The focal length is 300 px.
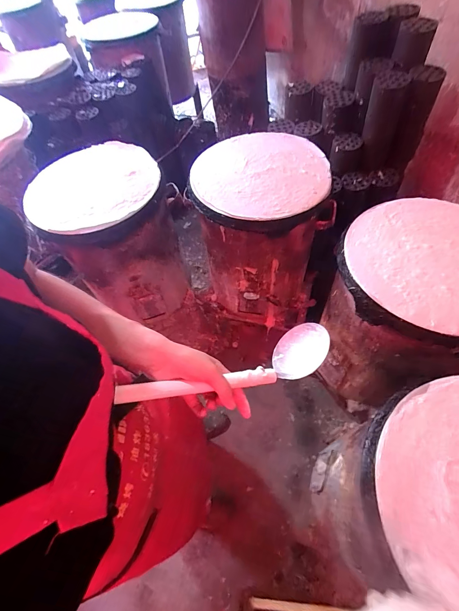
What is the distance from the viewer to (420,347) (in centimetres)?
61.7

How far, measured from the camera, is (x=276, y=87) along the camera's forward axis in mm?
1880

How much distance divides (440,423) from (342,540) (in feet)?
1.16

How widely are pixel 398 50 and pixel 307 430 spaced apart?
1.35m

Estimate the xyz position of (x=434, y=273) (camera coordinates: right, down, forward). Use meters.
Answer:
(0.416, -0.064, 0.613)

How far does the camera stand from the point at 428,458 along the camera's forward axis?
1.453 feet

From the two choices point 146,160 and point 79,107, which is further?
point 79,107

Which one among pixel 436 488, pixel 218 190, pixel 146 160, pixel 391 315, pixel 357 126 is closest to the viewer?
pixel 436 488

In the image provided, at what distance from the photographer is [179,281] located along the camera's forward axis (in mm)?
1115

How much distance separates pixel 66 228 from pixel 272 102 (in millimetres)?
1796

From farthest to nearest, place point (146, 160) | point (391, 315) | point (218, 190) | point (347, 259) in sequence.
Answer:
point (146, 160) > point (218, 190) > point (347, 259) > point (391, 315)

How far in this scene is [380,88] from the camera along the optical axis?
905 mm

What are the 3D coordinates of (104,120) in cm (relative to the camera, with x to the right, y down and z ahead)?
(-55.6, -82.4, 134.4)

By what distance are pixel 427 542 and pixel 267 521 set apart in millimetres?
828

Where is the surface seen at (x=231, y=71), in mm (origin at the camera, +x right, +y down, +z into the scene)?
(10, -1198, 1546)

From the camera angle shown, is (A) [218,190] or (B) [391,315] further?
(A) [218,190]

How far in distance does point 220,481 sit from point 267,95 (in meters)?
2.20

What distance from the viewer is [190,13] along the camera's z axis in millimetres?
1831

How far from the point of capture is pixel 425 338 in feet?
1.91

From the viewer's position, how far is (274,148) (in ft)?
2.84

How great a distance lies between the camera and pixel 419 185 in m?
1.18

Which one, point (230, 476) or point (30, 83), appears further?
point (30, 83)

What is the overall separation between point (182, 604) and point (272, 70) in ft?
8.30
